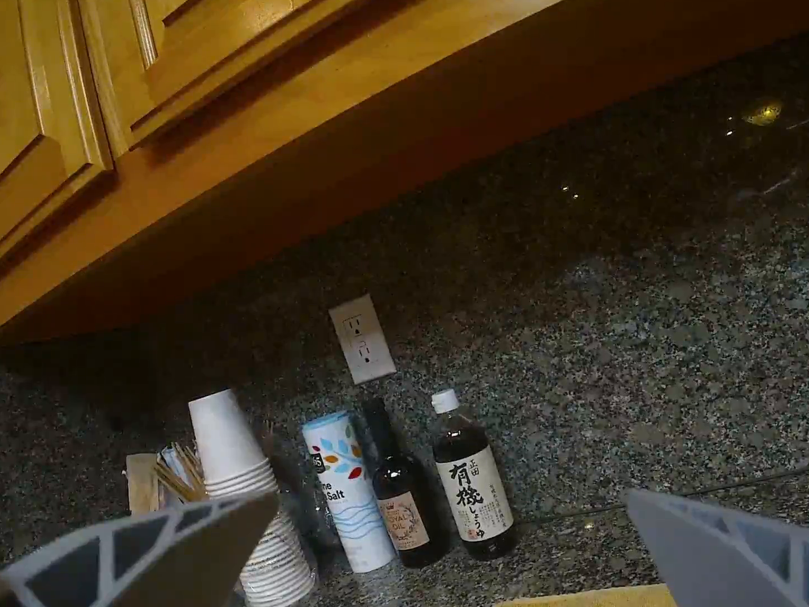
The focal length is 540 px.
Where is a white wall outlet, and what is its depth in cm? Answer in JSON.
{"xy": [354, 321], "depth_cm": 73.7}
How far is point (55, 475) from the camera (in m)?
0.726
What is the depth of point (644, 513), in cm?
10.0
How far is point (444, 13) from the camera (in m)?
0.353
